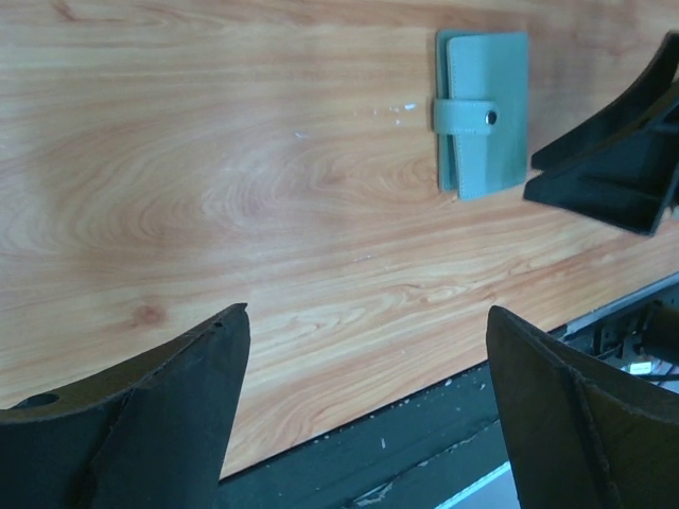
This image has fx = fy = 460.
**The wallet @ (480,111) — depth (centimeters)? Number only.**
30.3

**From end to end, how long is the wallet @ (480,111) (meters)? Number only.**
0.108

